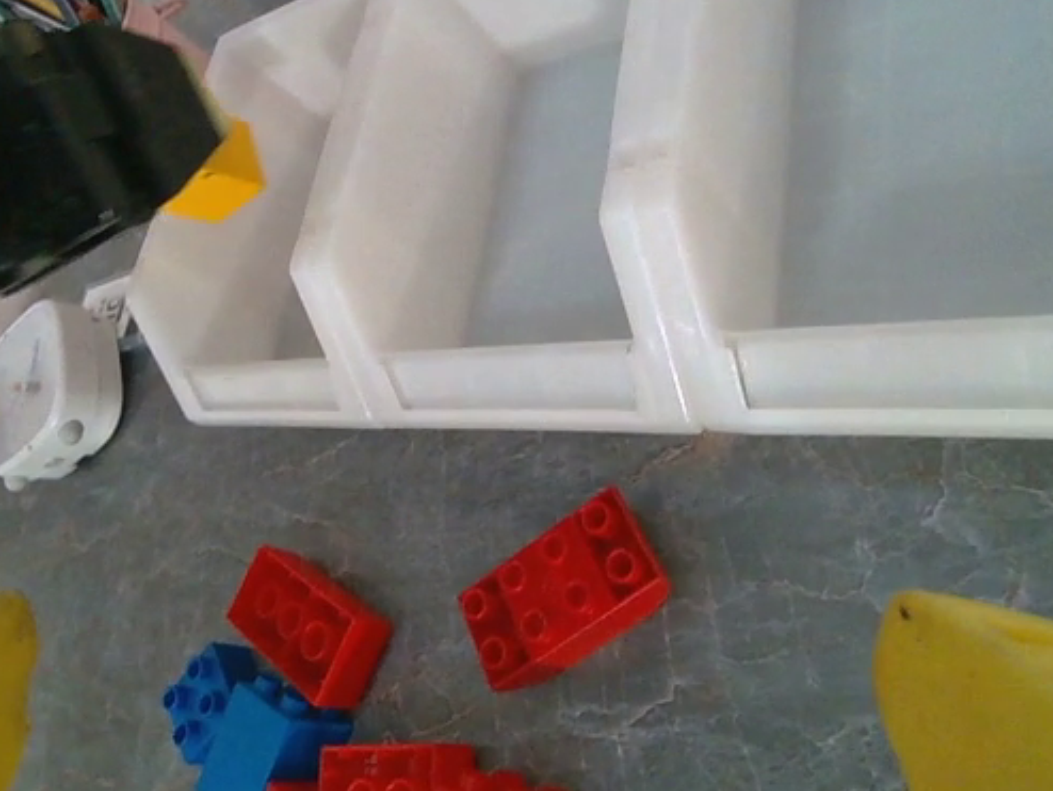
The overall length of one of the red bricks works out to 2.4 in.
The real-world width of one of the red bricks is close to 1.4 in.
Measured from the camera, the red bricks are 9.4 in away.
